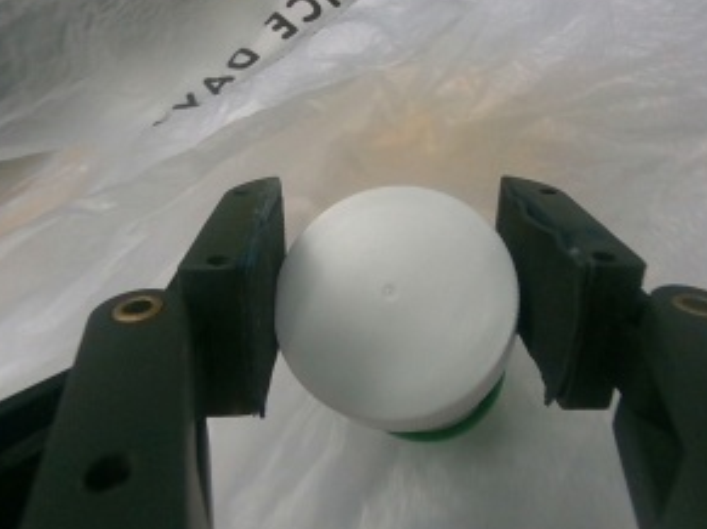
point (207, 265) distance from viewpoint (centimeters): 7.9
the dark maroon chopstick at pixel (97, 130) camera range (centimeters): Dark maroon chopstick not visible
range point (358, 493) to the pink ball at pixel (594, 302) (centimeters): Pink ball not visible
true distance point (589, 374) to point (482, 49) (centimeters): 19.9
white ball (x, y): (399, 321)
